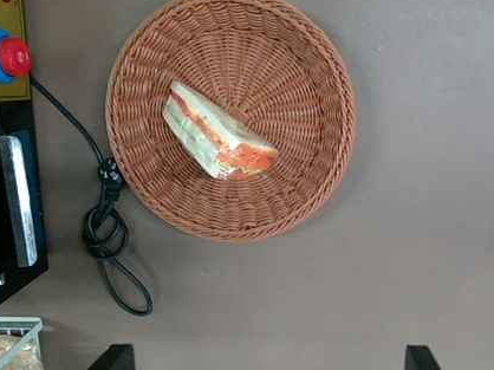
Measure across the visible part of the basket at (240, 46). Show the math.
Physical size ≈ 28.8 cm
Opposite edges: (106, 114), (353, 114)
Apparent size = 353 - 106 = 247 px
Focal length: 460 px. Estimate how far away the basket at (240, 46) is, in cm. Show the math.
Depth = focal length · physical size / apparent size = 460 · 28.8 / 247 = 53.6 cm
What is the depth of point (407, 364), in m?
0.143
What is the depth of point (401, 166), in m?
0.610
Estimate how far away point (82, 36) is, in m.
0.563
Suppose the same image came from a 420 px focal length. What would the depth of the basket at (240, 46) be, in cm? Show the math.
Depth = focal length · physical size / apparent size = 420 · 28.8 / 247 = 49.0 cm
